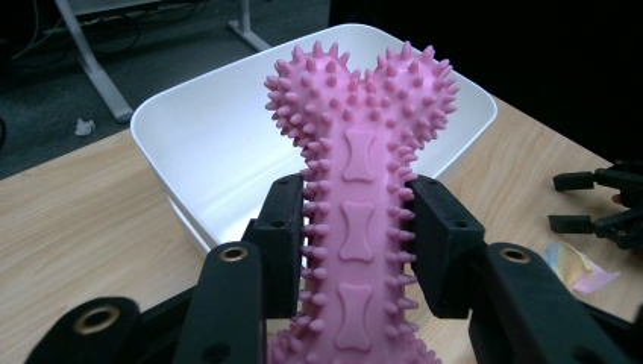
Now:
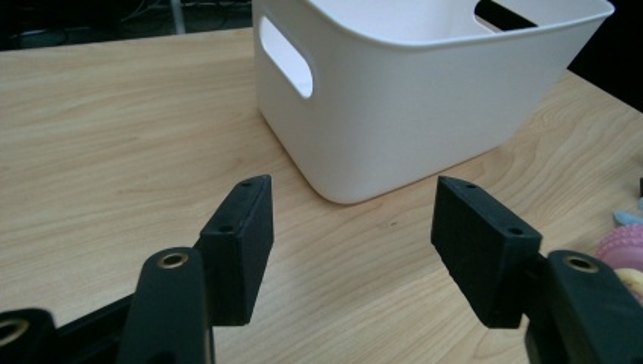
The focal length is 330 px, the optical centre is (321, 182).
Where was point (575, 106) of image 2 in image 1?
[489, 134]
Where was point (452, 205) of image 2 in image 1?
on the gripper
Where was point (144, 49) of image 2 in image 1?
[48, 178]
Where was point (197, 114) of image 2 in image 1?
[124, 255]
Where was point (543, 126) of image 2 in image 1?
[464, 168]
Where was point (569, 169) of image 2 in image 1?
[489, 214]
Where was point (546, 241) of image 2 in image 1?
hidden
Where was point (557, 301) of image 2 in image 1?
on the gripper
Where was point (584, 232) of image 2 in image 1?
hidden
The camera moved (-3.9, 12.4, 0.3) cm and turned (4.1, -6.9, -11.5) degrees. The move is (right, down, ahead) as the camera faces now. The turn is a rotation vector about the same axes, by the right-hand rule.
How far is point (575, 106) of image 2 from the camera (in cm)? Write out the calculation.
Same point in image 1: (489, 134)
Lens distortion: small
Corrected for the turn = (489, 134) rotated by (-4.1, 6.9, 11.5) degrees = (546, 196)
Shift in y = 196 - 106 = 90 px
Pixels from centre = 196 - 182 = 14 px
Depth = (focal length × move down - pixels from centre × move ahead) / shift = (330 × 12.4 - 14 × 0.3) / 90 = (4092 - 4.2) / 90 = 4087.8 / 90 = 45.4 cm
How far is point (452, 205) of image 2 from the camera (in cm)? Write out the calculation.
Same point in image 1: it moves with the camera, so can't triangulate
Estimated depth ≈ 9.0 cm
